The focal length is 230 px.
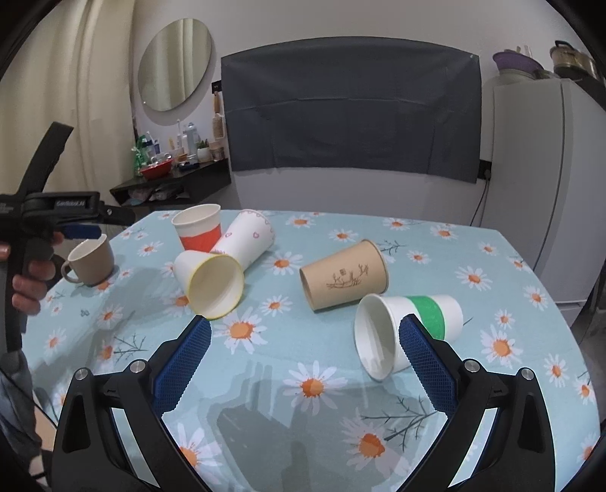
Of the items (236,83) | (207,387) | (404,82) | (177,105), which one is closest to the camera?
(207,387)

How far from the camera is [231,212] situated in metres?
0.559

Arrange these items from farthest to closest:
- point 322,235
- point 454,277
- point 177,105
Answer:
1. point 177,105
2. point 322,235
3. point 454,277

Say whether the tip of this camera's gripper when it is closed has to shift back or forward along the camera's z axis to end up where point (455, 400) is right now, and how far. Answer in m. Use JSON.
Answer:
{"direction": "back", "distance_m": 0.075}

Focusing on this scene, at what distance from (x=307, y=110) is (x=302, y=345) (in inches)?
36.75

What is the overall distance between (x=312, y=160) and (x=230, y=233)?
758 millimetres

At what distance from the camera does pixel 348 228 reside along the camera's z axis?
452mm

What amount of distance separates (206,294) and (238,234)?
10.1 centimetres

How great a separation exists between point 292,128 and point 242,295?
853 mm

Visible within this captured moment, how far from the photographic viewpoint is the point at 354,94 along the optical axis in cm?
76.6

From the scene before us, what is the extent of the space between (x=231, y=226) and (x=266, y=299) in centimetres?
12.3

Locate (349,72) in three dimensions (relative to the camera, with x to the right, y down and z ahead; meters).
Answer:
(0.190, -0.725, 0.724)

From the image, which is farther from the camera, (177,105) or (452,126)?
(177,105)

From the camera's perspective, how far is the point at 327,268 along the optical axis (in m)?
0.248

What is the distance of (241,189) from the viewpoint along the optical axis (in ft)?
3.708

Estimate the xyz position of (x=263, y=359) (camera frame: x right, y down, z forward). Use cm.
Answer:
(-3.8, 10.6, 21.0)

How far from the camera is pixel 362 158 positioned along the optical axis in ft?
2.953

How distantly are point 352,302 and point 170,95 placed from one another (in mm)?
1382

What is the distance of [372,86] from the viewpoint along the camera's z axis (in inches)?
28.75

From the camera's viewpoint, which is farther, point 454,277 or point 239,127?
point 239,127

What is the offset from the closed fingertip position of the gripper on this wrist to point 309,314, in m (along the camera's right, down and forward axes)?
(0.008, 0.036, 0.133)

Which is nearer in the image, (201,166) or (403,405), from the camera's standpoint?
(403,405)

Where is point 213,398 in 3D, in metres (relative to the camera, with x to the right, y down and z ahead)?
(-0.080, 0.133, 0.169)

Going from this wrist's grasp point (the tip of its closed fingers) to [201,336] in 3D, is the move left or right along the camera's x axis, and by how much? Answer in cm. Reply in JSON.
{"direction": "left", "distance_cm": 4.9}

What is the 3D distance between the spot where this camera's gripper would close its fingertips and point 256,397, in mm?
110

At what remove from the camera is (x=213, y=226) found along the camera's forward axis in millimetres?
314

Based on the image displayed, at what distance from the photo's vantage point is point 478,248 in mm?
362
